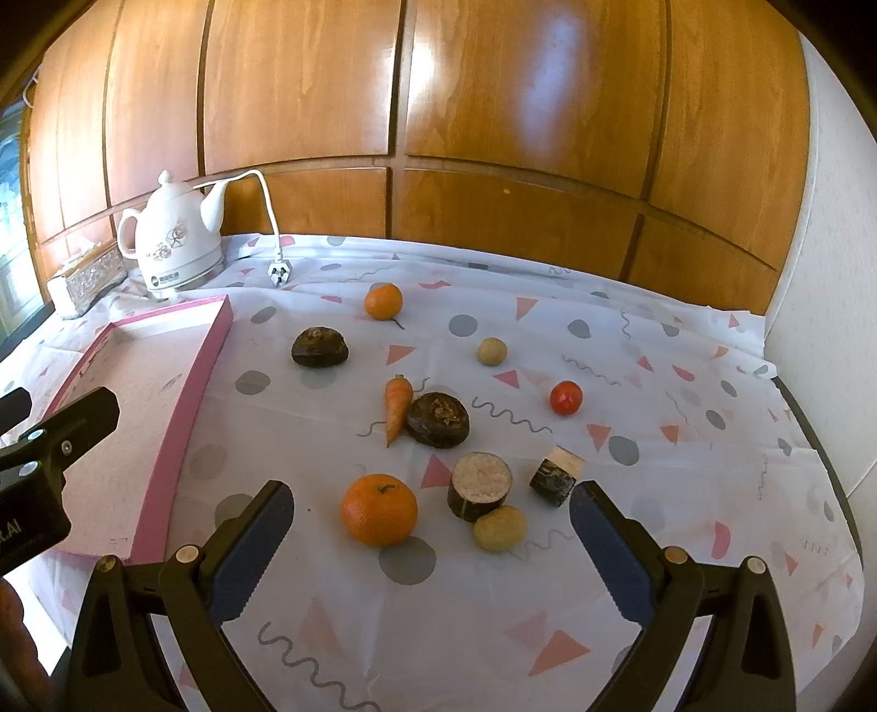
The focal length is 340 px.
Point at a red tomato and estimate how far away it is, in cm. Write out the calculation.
Pixel: (566, 397)
Opposite edges: (559, 415), (572, 381)
Span in pixels = sqrt((572 - 559)**2 + (415 - 381)**2) = 36 px
Real span ~ 2.9 cm
Depth = focal length * real span / span in pixels = 340 * 2.9 / 36 = 27.4 cm
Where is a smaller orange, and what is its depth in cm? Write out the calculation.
Pixel: (383, 302)
Opposite edges: (364, 302), (403, 302)
Span in pixels = 403 - 364 = 39 px
Real span ~ 4.0 cm
Depth = focal length * real span / span in pixels = 340 * 4.0 / 39 = 34.9 cm
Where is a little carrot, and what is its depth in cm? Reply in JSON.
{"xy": [398, 407], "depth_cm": 23.5}
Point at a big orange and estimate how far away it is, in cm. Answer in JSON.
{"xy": [377, 510], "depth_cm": 15.1}
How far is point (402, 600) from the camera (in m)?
0.140
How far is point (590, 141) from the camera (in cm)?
34.8
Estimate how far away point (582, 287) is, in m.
0.455
